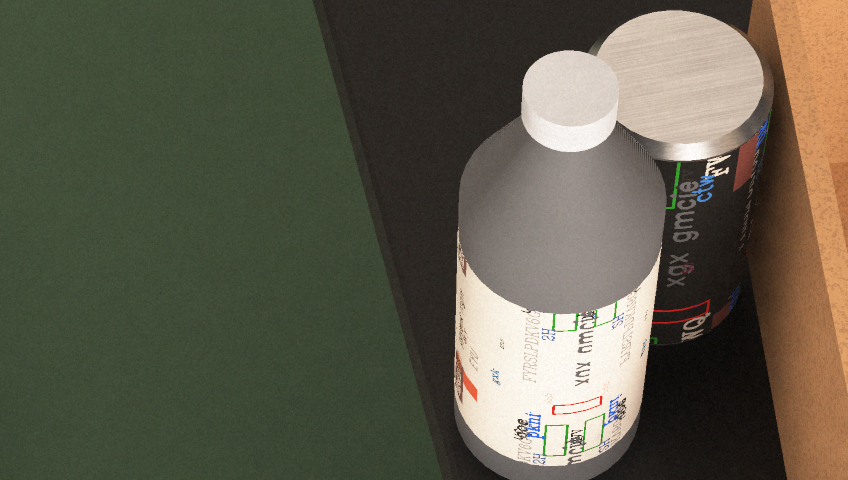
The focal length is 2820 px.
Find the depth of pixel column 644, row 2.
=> Close to 114 cm.
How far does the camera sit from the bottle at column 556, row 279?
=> About 90 cm from the camera.
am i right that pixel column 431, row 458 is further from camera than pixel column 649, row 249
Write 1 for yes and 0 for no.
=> 1
